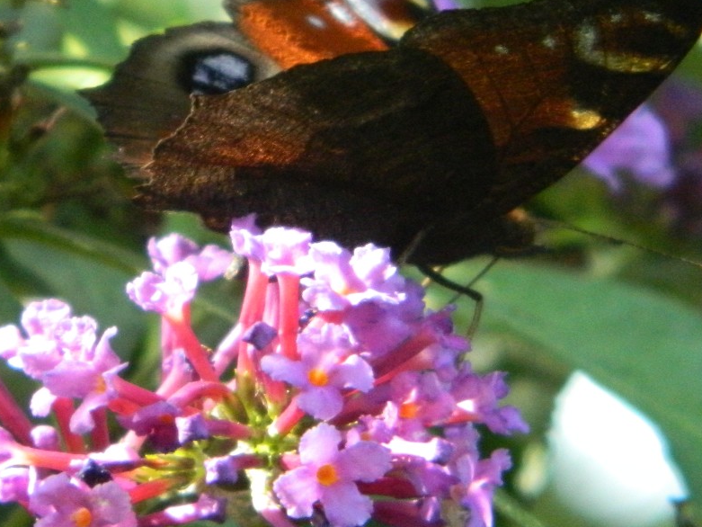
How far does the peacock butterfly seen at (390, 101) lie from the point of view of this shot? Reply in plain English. The camera is 17.7 cm from the peacock butterfly seen at (390, 101).
